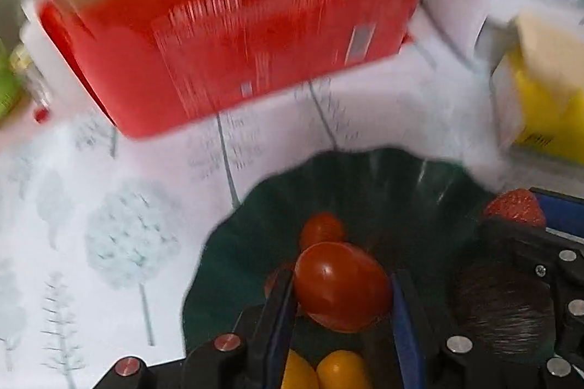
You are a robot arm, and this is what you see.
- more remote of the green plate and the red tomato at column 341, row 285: green plate
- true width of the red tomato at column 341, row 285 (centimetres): 3
